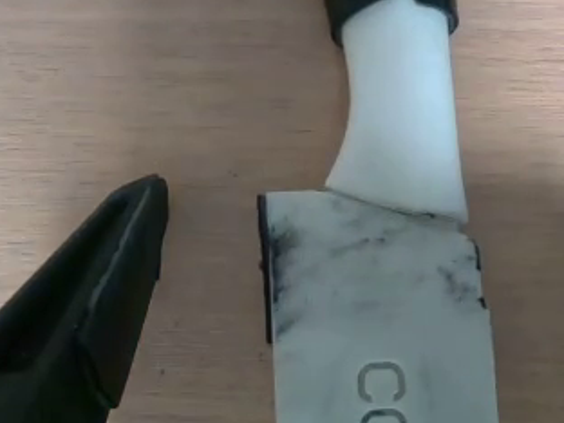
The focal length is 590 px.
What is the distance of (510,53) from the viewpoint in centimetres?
15.1

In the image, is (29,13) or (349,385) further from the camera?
(29,13)

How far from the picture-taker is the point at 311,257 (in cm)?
12.7

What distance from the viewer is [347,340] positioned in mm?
121

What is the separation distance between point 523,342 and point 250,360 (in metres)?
0.065

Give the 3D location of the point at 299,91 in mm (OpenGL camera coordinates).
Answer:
(5, 31, -153)

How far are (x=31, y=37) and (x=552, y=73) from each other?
13.8 centimetres

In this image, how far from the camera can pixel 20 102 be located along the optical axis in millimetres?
159

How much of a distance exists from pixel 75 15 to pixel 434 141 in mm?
101

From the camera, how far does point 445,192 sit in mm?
131

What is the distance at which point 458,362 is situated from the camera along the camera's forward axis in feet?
0.387

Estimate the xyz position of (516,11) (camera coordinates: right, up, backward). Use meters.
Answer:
(0.064, 0.054, -0.154)

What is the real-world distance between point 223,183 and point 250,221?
0.012m

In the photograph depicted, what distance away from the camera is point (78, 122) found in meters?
0.156

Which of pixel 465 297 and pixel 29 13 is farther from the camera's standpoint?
pixel 29 13

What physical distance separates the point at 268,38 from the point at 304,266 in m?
0.066

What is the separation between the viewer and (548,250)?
0.455 feet

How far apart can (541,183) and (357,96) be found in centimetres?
5.3

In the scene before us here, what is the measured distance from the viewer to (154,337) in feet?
0.467

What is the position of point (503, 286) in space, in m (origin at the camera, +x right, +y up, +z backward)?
(0.054, -0.018, -0.138)
